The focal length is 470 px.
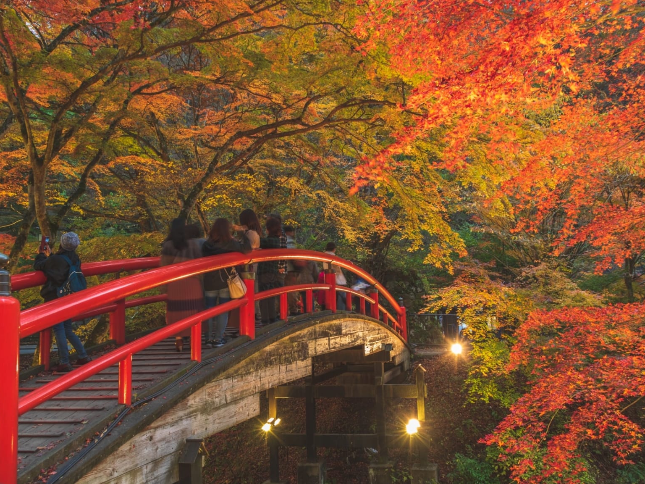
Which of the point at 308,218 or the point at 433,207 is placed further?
the point at 308,218

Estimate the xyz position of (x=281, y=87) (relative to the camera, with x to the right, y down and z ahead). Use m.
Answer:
(-0.68, -2.61, 7.95)

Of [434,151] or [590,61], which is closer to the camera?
[434,151]

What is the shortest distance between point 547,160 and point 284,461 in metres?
10.2

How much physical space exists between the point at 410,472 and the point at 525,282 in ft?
21.1

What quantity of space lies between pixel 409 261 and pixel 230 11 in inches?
565

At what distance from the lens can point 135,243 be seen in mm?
10030

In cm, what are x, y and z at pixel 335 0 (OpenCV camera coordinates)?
(19, -353, 687)

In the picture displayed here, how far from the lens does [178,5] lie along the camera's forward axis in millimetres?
6808

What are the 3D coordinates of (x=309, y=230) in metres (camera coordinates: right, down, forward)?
(-0.49, -0.41, 17.39)

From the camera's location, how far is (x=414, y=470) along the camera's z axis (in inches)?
360

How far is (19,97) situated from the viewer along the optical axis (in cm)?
641

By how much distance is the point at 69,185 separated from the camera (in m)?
13.5

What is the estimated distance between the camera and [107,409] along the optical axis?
11.0 ft

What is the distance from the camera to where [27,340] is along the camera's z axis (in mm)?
19514

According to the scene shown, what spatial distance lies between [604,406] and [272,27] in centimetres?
757

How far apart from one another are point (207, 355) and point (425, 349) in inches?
523

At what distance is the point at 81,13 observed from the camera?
21.2 feet

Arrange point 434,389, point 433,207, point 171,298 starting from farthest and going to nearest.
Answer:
1. point 434,389
2. point 433,207
3. point 171,298

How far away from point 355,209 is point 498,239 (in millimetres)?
7409

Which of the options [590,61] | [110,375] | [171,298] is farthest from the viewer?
[590,61]

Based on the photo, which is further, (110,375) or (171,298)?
(171,298)

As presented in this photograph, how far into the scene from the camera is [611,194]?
40.1 feet
